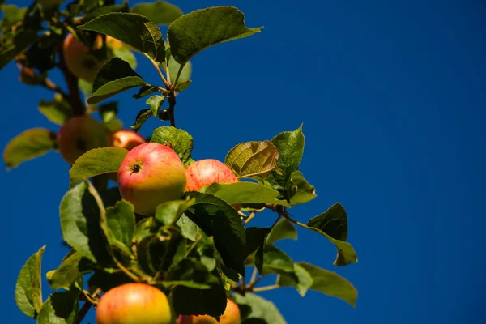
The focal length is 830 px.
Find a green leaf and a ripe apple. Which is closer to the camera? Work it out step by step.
Green leaf: at (206, 31), depth ~ 82.0 cm
Ripe apple: at (151, 176), depth ~ 74.3 cm
Depths: 74.3 < 82.0
Closer to the camera: ripe apple
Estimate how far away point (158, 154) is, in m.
0.762
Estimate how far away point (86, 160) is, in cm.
79.7
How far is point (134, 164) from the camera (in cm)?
76.0
